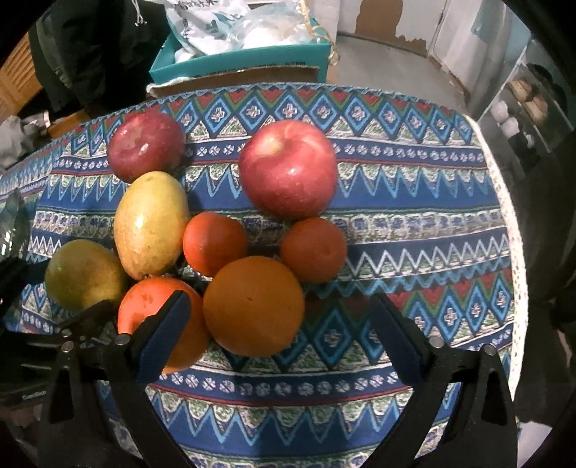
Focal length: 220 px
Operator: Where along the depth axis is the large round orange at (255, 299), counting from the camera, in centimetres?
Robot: In this image, the depth of the large round orange at (255, 299) is roughly 11.1 centimetres.
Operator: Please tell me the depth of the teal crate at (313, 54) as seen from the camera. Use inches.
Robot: From the lens, the teal crate at (313, 54) is about 12.1 inches away.
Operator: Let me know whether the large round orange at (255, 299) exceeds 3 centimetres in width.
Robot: Yep.
